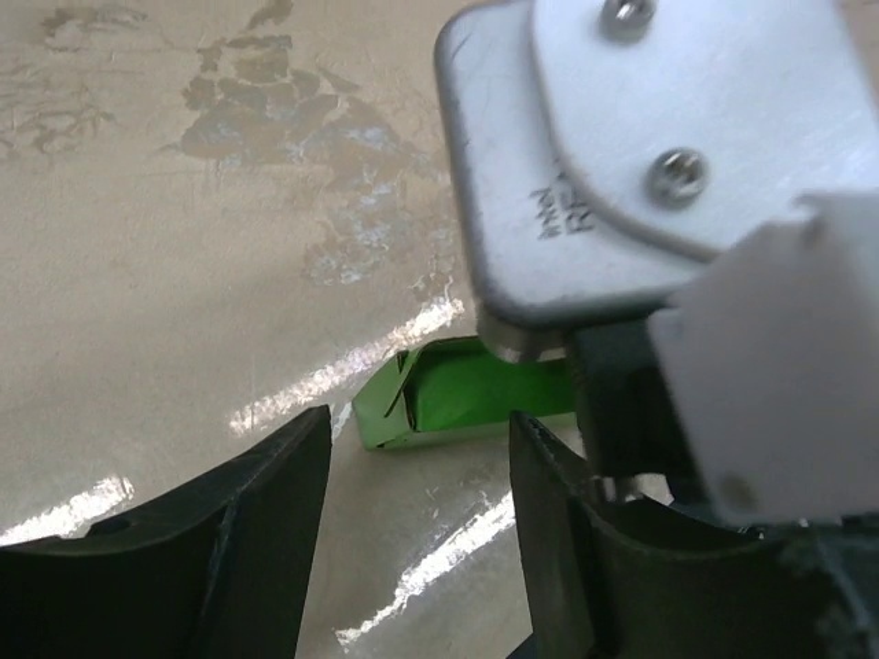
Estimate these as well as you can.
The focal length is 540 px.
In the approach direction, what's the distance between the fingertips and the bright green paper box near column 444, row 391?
0.4 inches
